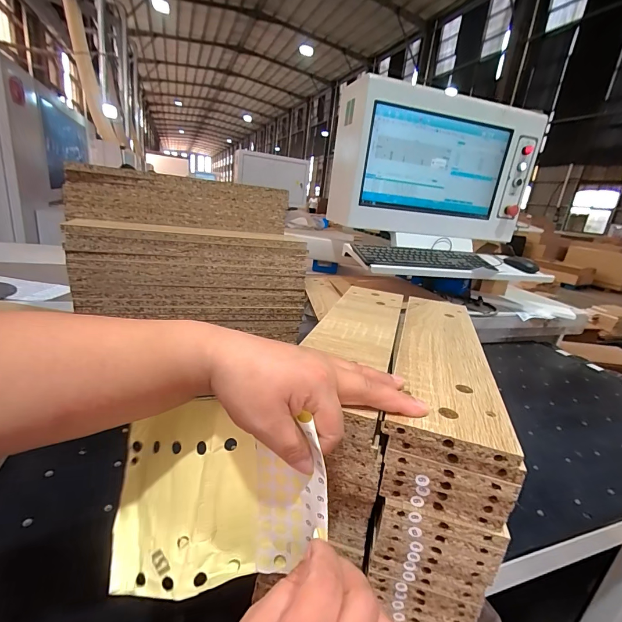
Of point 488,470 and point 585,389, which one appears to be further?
point 585,389

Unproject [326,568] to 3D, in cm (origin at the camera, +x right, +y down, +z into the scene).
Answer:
(0.9, 14.8, 19.9)

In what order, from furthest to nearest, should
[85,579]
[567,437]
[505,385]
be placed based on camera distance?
[505,385], [567,437], [85,579]

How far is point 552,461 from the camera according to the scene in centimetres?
61.2

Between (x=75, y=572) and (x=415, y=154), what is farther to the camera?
(x=415, y=154)

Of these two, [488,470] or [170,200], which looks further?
[170,200]

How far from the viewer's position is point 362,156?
3.041ft

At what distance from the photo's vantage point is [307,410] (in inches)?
9.24

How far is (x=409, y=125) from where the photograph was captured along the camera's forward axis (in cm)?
94.1

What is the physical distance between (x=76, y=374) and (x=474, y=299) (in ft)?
3.798

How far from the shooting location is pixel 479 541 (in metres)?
0.258

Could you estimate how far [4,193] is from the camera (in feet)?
5.164

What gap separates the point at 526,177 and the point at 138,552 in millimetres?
1285

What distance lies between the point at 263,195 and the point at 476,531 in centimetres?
59.3

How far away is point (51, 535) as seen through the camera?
1.268 feet

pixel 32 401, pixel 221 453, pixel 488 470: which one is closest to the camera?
pixel 32 401

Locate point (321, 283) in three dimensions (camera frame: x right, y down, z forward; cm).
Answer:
(3.4, -8.8, 110.0)

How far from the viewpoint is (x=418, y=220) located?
107.9cm

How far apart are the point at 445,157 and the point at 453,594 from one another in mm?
1024

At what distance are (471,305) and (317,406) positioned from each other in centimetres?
105.2

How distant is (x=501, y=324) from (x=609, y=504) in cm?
64.1

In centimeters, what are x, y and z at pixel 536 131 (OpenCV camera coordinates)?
(65.5, -52.2, 100.4)

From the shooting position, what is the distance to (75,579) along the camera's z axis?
0.353 m
